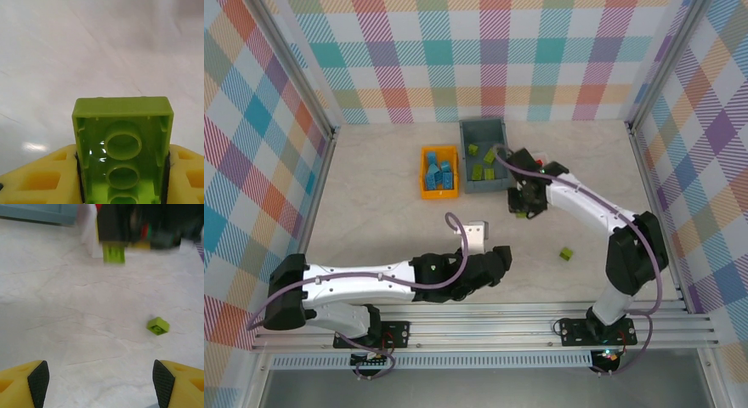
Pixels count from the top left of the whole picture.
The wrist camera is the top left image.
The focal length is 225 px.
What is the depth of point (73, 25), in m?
0.200
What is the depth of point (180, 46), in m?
0.193
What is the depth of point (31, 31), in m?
0.205
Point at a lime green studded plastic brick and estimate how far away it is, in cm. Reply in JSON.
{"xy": [123, 136], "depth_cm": 7.4}
